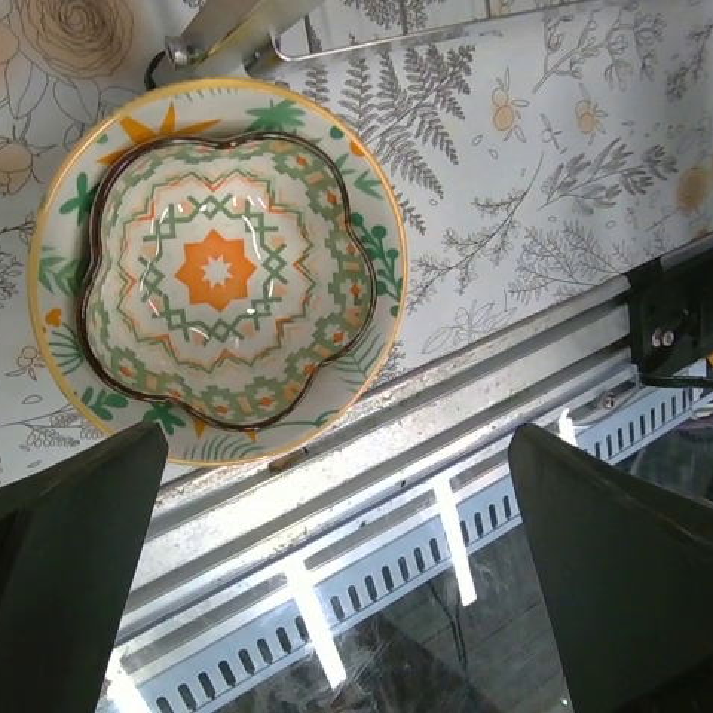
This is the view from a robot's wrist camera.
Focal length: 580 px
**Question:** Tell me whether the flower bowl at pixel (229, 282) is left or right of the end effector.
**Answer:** For the flower bowl at pixel (229, 282), it's left.

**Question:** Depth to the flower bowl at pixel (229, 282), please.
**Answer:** Roughly 21.9 centimeters.

